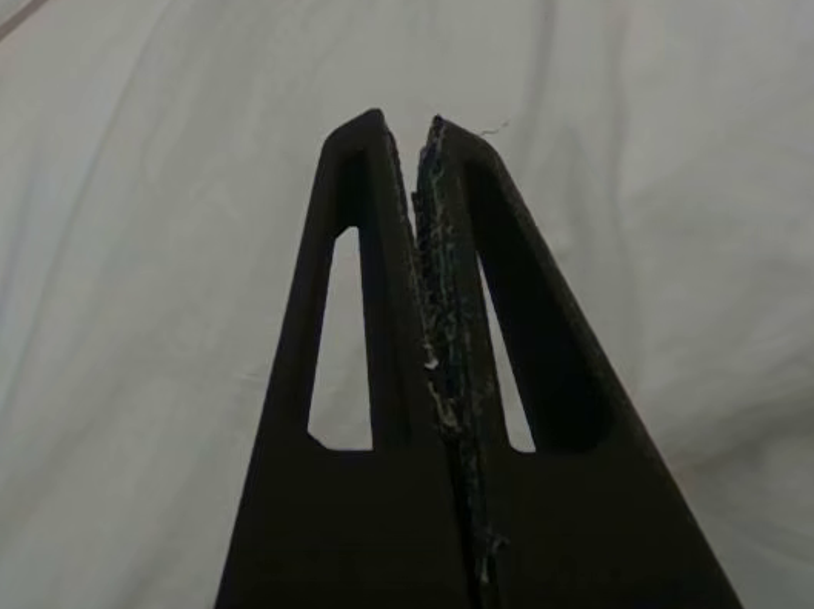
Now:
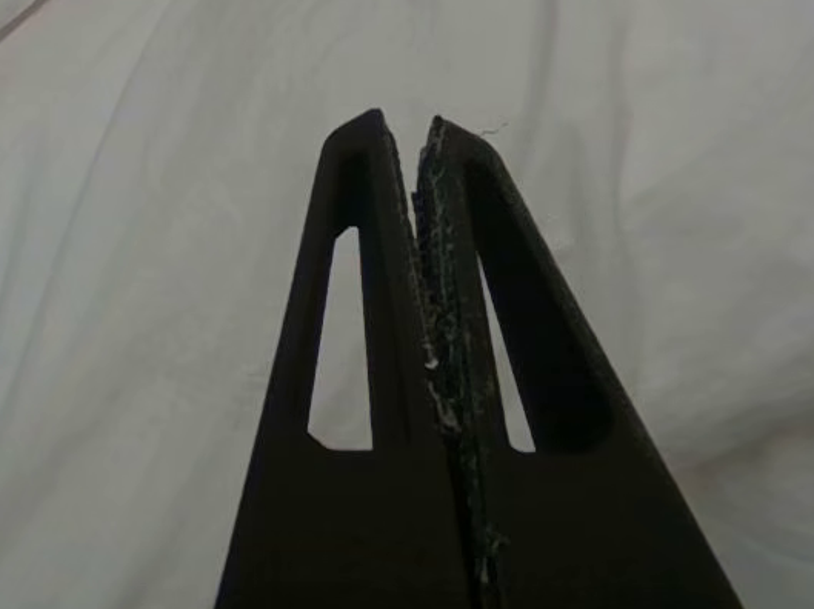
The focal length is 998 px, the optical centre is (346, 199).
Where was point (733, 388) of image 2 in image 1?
[731, 387]
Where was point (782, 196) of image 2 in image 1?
[780, 195]
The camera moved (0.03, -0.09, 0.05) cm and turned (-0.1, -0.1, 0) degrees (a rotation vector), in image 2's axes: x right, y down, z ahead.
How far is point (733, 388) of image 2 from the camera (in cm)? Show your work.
In image 1: (731, 387)
Lens distortion: small
With the camera's turn undone = (731, 387) rotated by (0.1, 0.1, 0) degrees = (733, 385)
Disparity in y = 385 - 388 = -3 px, too small to triangulate
Depth by eye ~ 31.8 cm
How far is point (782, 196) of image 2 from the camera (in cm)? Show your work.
In image 1: (780, 195)
Lens distortion: small
With the camera's turn undone = (780, 195) rotated by (0.1, 0.1, 0) degrees = (782, 193)
Disparity in y = 193 - 196 = -3 px, too small to triangulate
Depth by eye ~ 31.6 cm
